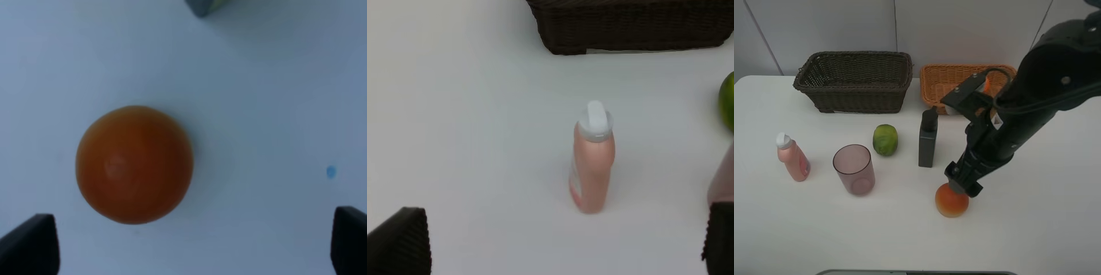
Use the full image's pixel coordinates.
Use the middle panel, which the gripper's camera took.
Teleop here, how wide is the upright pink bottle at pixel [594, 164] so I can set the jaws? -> Approximately 3.5cm
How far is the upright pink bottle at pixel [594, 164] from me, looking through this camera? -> Approximately 34.3cm
